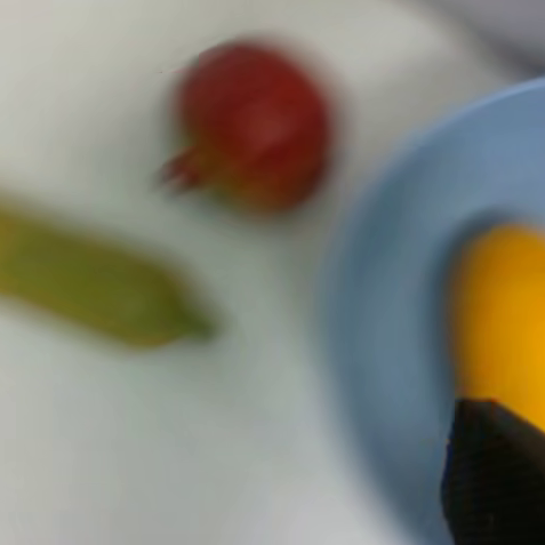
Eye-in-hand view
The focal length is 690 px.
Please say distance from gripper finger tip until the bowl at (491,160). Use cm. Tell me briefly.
About 18.8 centimetres.

